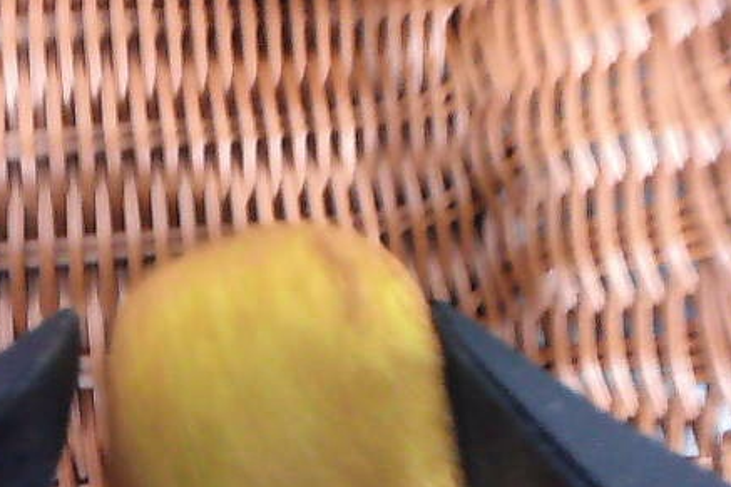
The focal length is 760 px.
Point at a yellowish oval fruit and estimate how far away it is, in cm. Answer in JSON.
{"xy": [280, 404], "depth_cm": 9.7}
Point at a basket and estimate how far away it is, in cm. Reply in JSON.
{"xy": [12, 72], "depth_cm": 15.1}
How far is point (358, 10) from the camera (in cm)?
16.5
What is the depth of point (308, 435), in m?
0.097
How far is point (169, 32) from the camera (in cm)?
15.7
